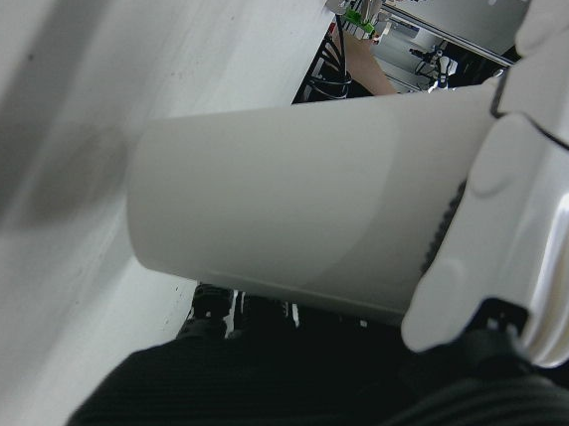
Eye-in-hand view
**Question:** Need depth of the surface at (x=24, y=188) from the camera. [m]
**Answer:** around 0.143 meters

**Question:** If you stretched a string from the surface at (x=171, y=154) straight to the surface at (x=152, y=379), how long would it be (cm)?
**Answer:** around 6.8 centimeters

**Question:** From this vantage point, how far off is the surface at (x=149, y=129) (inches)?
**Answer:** around 5.6 inches

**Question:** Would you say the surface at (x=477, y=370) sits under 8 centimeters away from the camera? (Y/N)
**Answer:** Y

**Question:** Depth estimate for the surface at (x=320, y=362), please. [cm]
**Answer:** around 9.2 centimeters

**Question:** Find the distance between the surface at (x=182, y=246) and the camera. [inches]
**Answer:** around 5.1 inches

